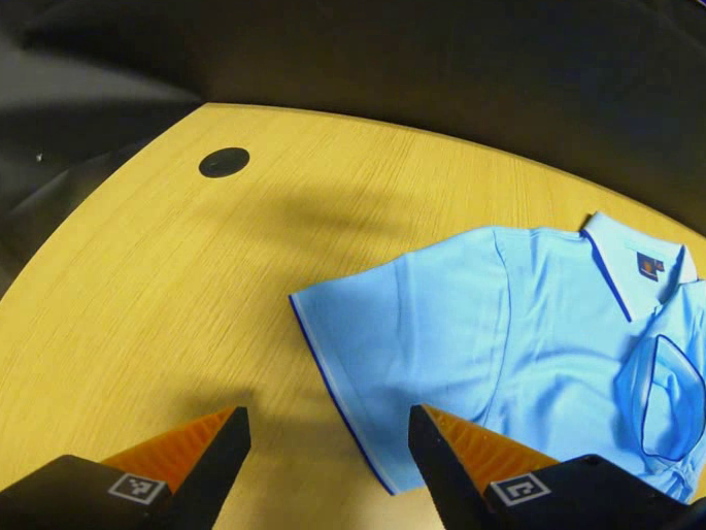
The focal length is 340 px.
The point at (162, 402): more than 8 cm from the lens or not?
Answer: Yes.
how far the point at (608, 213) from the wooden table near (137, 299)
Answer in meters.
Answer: Best guess: 0.469 m.
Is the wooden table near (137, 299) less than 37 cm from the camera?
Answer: Yes.
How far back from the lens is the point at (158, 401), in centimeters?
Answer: Roughly 17.2 cm from the viewpoint.
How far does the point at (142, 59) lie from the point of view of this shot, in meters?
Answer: 0.285 m, roughly.
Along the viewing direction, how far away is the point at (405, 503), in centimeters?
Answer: Its depth is about 14.0 cm.
